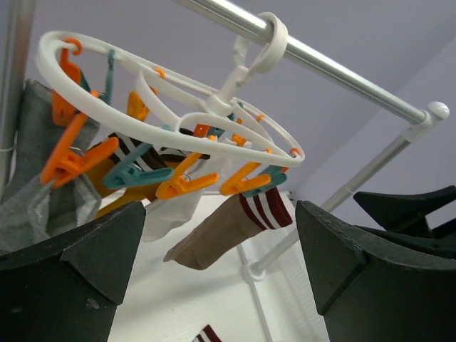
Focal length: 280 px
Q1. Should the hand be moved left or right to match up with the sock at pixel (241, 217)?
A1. Right.

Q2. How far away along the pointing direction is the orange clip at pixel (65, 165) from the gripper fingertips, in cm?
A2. 5.6 centimetres.

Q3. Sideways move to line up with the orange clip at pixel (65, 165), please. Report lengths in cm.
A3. 11.8 centimetres left.

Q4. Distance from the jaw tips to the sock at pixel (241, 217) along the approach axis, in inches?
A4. 5.0 inches.

